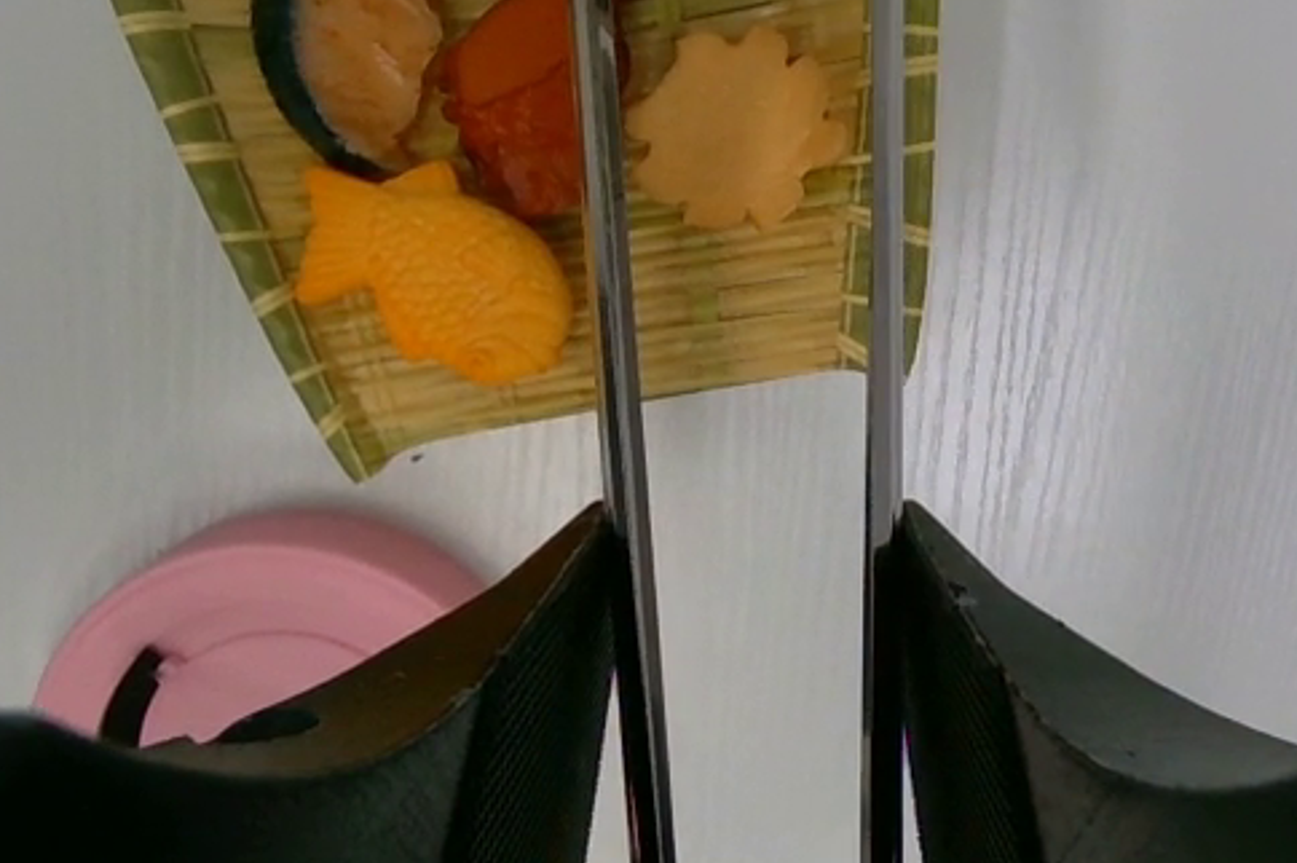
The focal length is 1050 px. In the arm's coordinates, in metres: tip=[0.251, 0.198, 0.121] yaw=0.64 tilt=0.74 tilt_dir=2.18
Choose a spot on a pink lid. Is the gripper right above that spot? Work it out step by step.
Pink lid: at (269, 604)
Spot straight below the gripper: (744, 396)
Error right in the picture ≈ -0.111 m
Error up in the picture ≈ -0.048 m
Picture right, in the arm's axes = (cos(yaw), sin(yaw)) = (cos(0.64), sin(0.64)) = (0.802, 0.597)
Picture up, in the arm's axes = (-sin(yaw), cos(yaw)) = (-0.597, 0.802)
Move = error right × picture right + error up × picture up = -0.111 × (0.802, 0.597) + (-0.048) × (-0.597, 0.802) = (-0.060, -0.105) m
Goal = tip + move = (0.251, 0.198) + (-0.060, -0.105) = (0.191, 0.093) m
Distance to move = √((-0.060)² + (-0.105)²) = 0.121 m
Lined up (within 0.02 m)? 0.121 ≥ 0.02, so no
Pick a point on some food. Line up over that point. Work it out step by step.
Food: at (732, 124)
Spot straight below the gripper: (744, 396)
Error right in the picture ≈ -0.003 m
Error up in the picture ≈ 0.061 m
Picture right, in the arm's axes = (cos(yaw), sin(yaw)) = (cos(0.64), sin(0.64)) = (0.802, 0.597)
Picture up, in the arm's axes = (-sin(yaw), cos(yaw)) = (-0.597, 0.802)
Move = error right × picture right + error up × picture up = -0.003 × (0.802, 0.597) + 0.061 × (-0.597, 0.802) = (-0.039, 0.047) m
Goal = tip + move = (0.251, 0.198) + (-0.039, 0.047) = (0.212, 0.245) m
Distance to move = √((-0.039)² + 0.047²) = 0.061 m
Lined up before the move (within 0.02 m)? 0.061 ≥ 0.02, so no
